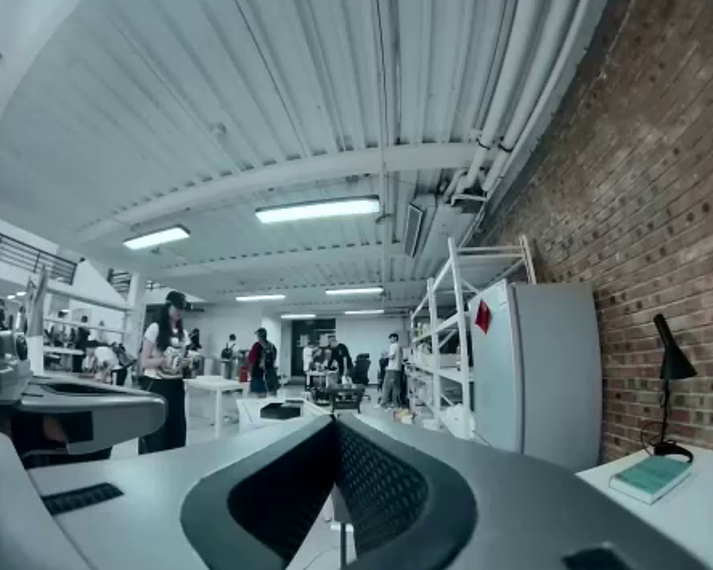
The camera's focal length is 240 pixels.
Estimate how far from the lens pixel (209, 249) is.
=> approximately 3.57 meters
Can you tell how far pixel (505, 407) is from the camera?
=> approximately 0.98 meters
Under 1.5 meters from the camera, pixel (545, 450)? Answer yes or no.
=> yes
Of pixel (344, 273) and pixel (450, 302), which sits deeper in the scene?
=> pixel (344, 273)
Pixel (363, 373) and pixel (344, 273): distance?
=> approximately 1.82 meters
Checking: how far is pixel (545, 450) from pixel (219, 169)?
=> approximately 3.12 meters
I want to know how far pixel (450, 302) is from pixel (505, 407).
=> approximately 2.40 meters
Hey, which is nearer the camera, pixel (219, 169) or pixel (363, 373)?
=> pixel (219, 169)
